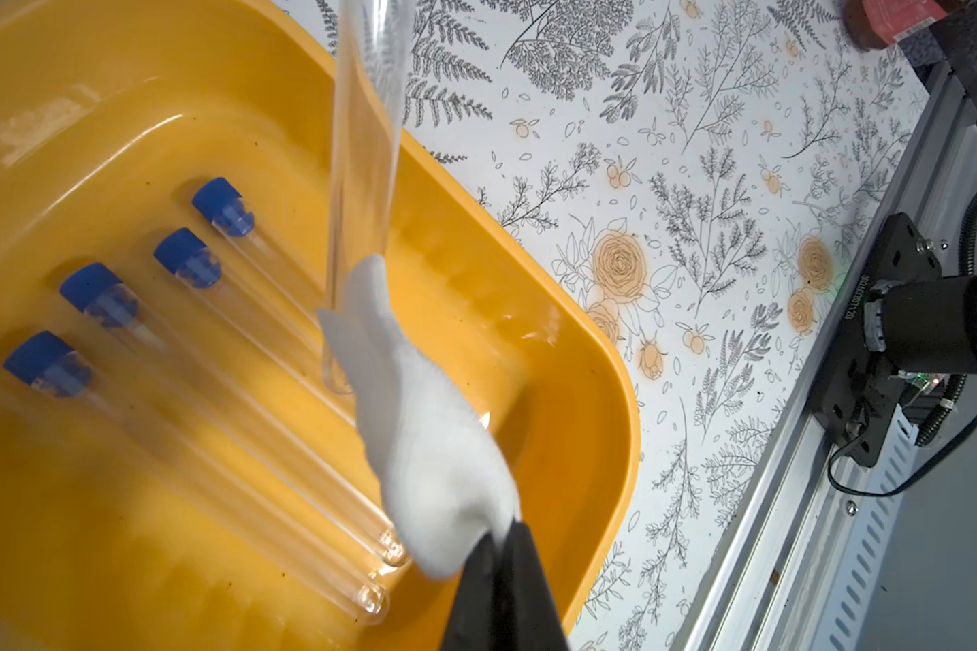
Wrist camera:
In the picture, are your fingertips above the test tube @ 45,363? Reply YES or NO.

NO

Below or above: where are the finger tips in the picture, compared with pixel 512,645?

above

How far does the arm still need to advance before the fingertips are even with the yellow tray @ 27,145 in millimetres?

around 87 mm

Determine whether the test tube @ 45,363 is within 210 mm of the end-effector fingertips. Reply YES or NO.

YES

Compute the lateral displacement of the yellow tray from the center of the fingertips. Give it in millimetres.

left: 149 mm

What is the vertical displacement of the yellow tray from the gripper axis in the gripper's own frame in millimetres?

up: 59 mm

